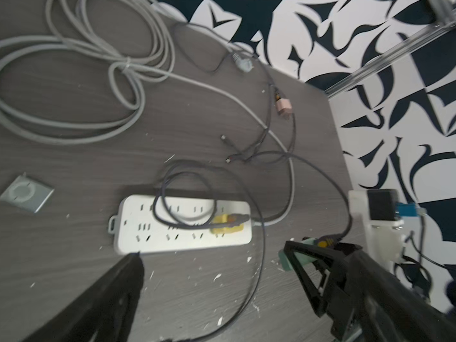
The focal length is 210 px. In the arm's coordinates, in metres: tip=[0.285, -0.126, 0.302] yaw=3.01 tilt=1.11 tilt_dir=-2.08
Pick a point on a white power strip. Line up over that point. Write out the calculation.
White power strip: pixel (141, 235)
Spot straight below the gripper: (118, 271)
Gap right in the picture ≈ 0.014 m
Gap up in the picture ≈ 0.042 m
Picture right, in the arm's axes = (cos(yaw), sin(yaw)) = (cos(3.01), sin(3.01)) = (-0.991, 0.131)
Picture up, in the arm's axes = (-sin(yaw), cos(yaw)) = (-0.131, -0.991)
Move = gap right × picture right + gap up × picture up = 0.014 × (-0.991, 0.131) + 0.042 × (-0.131, -0.991) = (-0.019, -0.040) m
Target = tip + move = (0.285, -0.126) + (-0.019, -0.040) = (0.266, -0.166) m
Distance to move = √((-0.019)² + (-0.040)²) = 0.044 m
Lined up before moving (within 0.02 m)? 0.044 ≥ 0.02, so no
